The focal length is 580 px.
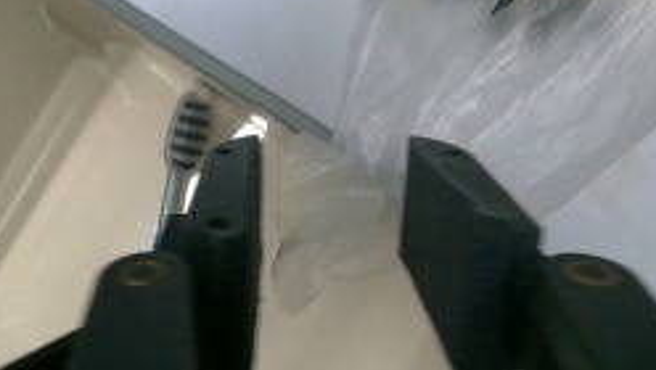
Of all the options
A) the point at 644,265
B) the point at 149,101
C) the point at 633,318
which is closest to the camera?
the point at 633,318

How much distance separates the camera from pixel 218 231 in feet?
0.26

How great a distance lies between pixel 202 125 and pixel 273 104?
98 millimetres

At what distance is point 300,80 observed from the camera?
22.5 cm

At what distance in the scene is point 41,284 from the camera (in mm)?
237

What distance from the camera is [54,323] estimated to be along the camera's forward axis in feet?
0.77

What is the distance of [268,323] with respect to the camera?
8.47 inches

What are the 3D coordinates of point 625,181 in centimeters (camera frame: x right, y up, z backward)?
(9.9, 0.1, -19.7)

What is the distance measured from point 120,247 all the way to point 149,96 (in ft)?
0.21

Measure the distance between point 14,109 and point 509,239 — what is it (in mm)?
221

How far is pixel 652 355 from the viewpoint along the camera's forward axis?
6.1 centimetres

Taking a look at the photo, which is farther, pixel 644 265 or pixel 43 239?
pixel 43 239

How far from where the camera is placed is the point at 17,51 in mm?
215

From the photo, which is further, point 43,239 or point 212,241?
point 43,239

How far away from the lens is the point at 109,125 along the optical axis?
0.24m

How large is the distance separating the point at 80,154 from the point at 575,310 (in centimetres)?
21.9

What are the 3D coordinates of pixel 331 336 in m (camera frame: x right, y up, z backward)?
(0.001, -0.055, -0.210)

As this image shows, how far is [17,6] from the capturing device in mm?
200

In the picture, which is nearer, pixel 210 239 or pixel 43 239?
pixel 210 239

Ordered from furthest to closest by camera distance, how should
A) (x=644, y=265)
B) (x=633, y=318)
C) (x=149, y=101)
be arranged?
(x=149, y=101)
(x=644, y=265)
(x=633, y=318)

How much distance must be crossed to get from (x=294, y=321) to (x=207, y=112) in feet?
0.28

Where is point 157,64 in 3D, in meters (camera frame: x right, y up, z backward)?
(-0.071, 0.050, -0.234)

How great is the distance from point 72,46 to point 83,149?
0.04 m
